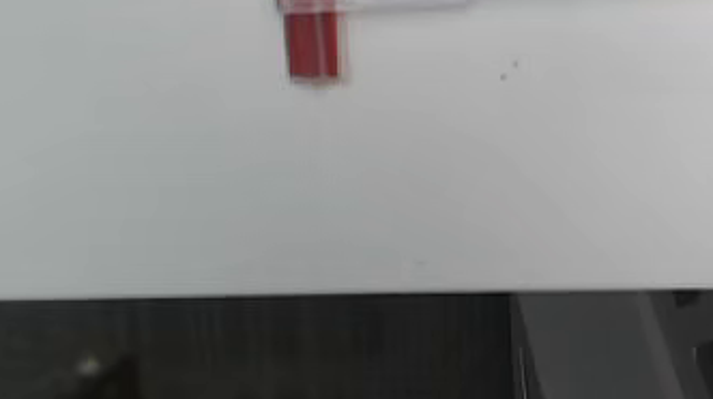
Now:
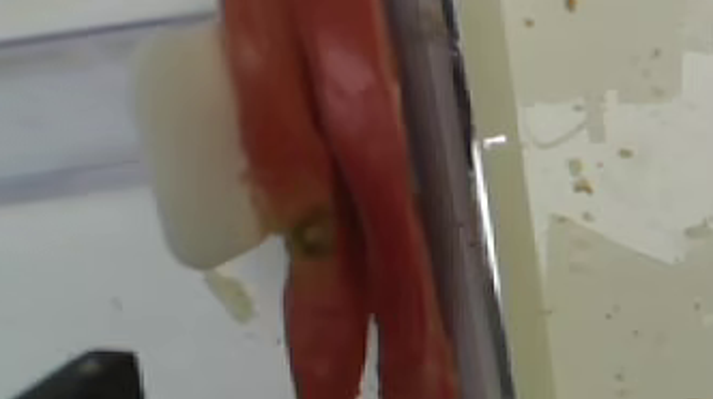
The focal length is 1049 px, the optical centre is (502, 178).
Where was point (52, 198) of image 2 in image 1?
out of view
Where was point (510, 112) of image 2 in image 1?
out of view
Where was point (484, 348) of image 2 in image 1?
out of view
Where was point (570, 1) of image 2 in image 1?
out of view
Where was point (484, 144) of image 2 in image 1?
out of view
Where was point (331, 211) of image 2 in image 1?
out of view
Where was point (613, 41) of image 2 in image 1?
out of view
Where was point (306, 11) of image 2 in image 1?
out of view
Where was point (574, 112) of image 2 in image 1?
out of view
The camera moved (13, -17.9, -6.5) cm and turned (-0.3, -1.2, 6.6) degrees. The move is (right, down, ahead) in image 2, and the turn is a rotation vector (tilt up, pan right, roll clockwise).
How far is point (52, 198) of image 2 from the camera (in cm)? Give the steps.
Same point in image 1: out of view, so can't triangulate
Depth by eye ≈ 22.7 cm
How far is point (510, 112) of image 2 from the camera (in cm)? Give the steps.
Same point in image 1: out of view, so can't triangulate
Depth by eye ≈ 22.0 cm
